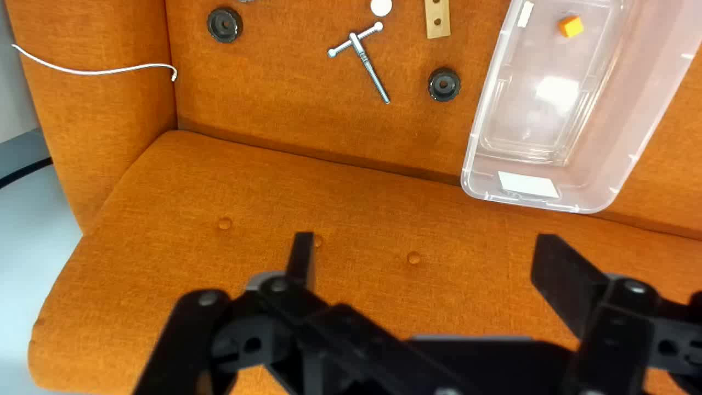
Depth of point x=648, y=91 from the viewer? 535 millimetres
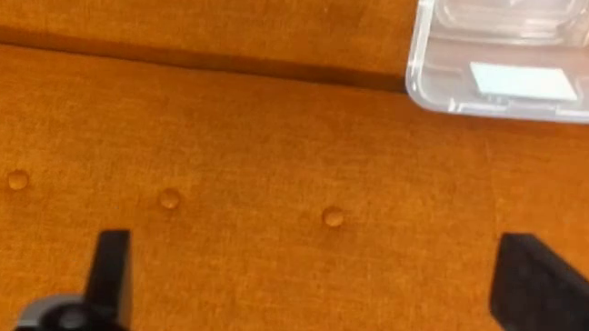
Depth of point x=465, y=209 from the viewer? 738 millimetres
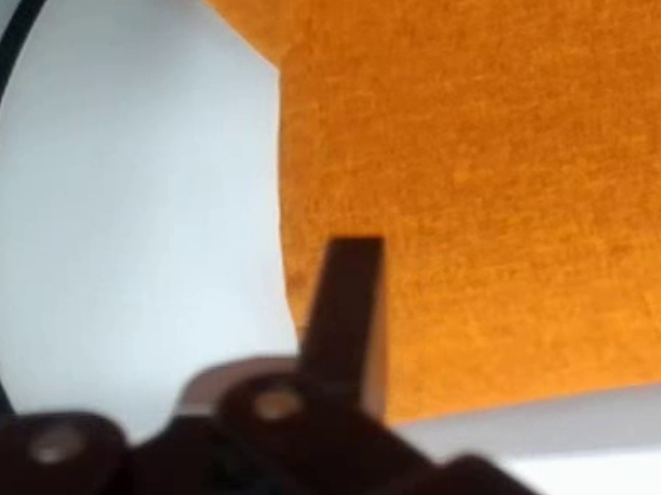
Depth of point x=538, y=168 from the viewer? 698 millimetres
